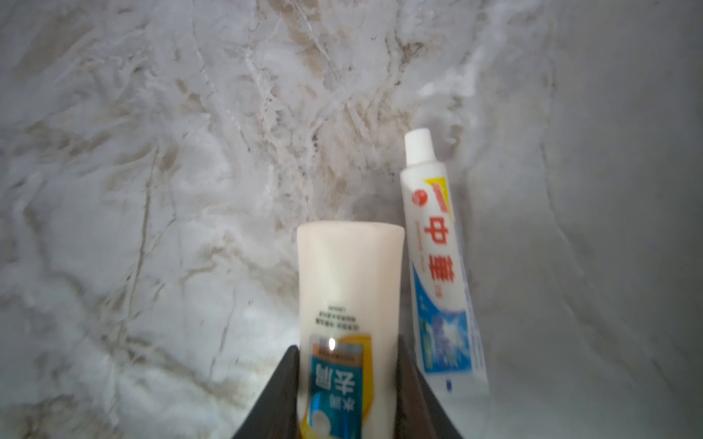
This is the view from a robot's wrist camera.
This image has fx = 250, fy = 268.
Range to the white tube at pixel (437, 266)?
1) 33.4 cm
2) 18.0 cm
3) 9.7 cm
3
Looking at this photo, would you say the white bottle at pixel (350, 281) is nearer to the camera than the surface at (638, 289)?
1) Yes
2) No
1
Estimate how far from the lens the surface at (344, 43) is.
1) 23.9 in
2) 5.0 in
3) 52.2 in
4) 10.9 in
2
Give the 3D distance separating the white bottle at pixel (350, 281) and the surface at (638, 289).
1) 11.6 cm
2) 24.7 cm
1
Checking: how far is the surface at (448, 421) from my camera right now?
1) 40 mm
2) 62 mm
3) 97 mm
2
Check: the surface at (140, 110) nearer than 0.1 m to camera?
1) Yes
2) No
2
